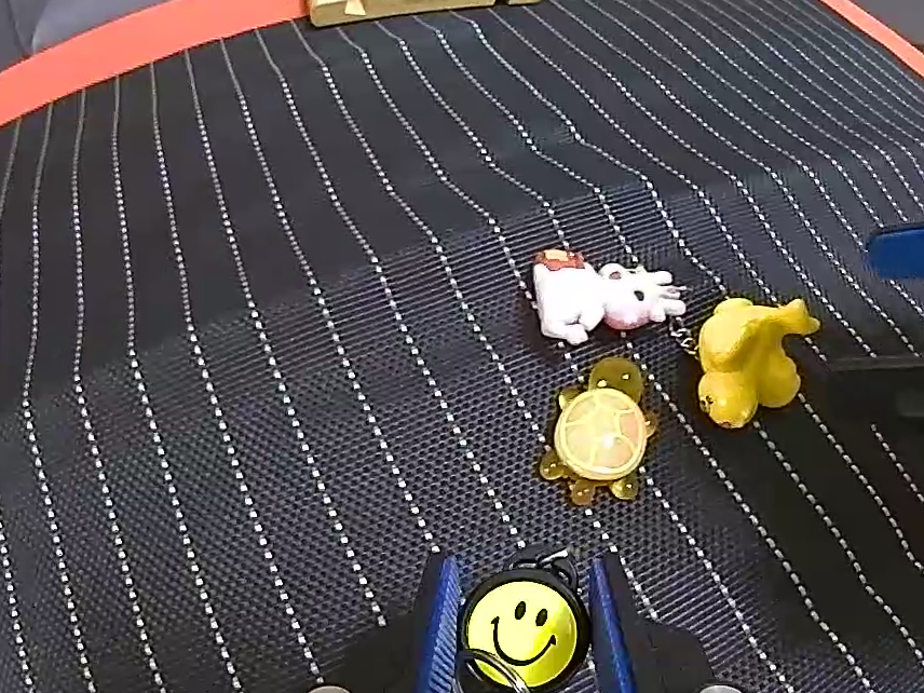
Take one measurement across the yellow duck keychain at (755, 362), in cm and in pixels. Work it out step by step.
True span ≈ 3.3 cm
Edges: (754, 419), (758, 304)
Apparent span = √((758 − 754)² + (419 − 304)²) = 115 px
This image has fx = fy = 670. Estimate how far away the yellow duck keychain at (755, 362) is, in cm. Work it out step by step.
Depth = focal length × true span / apparent span = 670 × 3.3 / 115 = 19.2 cm
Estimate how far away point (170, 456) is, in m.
0.167
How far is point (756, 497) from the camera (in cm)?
17.9
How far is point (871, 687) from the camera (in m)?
0.150
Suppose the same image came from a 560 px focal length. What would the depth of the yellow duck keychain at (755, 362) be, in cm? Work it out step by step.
Depth = focal length × true span / apparent span = 560 × 3.3 / 115 = 16.1 cm
